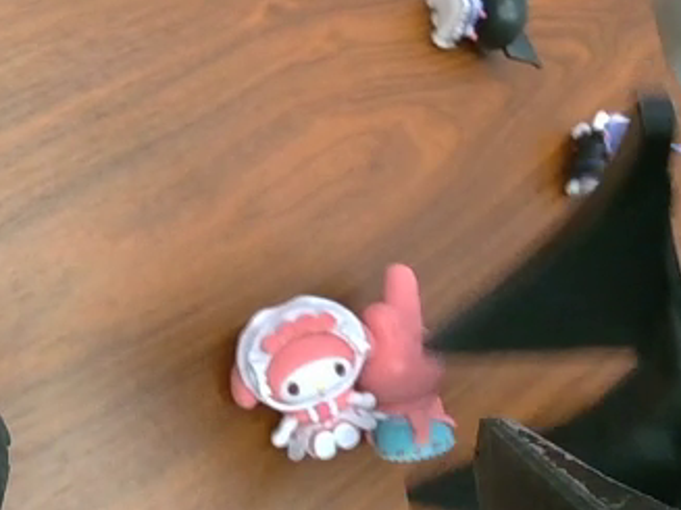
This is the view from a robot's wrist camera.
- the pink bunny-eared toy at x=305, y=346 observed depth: 30.9 cm
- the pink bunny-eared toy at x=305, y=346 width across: 4.8 cm
